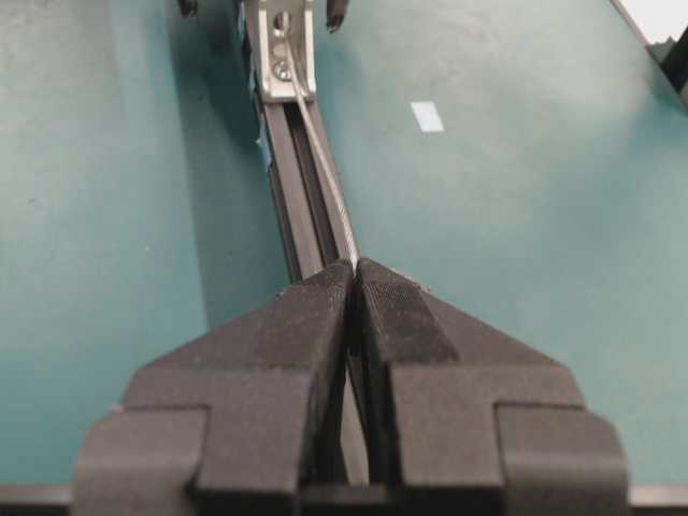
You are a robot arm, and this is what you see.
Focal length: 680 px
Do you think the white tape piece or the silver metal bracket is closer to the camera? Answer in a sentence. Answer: The silver metal bracket is closer to the camera.
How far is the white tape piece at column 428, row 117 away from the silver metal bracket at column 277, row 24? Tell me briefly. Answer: Best guess: 8.7 cm.
